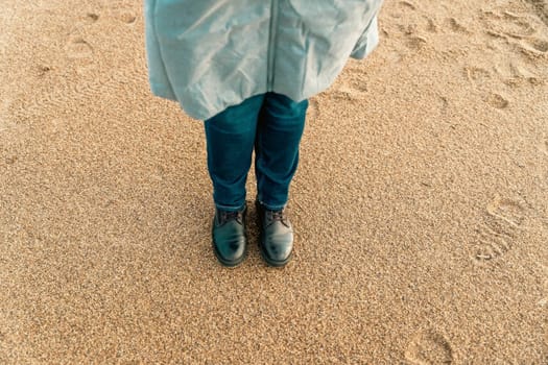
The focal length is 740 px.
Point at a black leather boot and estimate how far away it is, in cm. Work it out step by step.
Pixel: (275, 236)
Endpoints: (258, 201), (281, 265)
Size in pixels = √((281 - 258)² + (265 - 201)²) = 68 px
True size ≈ 20.5 cm
Depth = focal length × true size / size in pixels = 740 × 20.5 / 68 = 223.1 cm
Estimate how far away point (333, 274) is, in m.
2.25
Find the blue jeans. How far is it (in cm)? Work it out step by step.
Pixel: (267, 142)
Endpoints: (225, 210), (281, 95)
Size in pixels = √((281 - 225)² + (210 - 95)²) = 128 px
True size ≈ 34.6 cm
Depth = focal length × true size / size in pixels = 740 × 34.6 / 128 = 200.0 cm
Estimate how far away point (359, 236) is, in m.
2.34
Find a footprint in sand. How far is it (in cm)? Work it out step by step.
Pixel: (499, 228)
Endpoints: (481, 261), (514, 200)
Size in pixels = √((514 - 481)² + (261 - 200)²) = 69 px
True size ≈ 21.9 cm
Depth = focal length × true size / size in pixels = 740 × 21.9 / 69 = 234.9 cm
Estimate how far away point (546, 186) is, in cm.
250.3
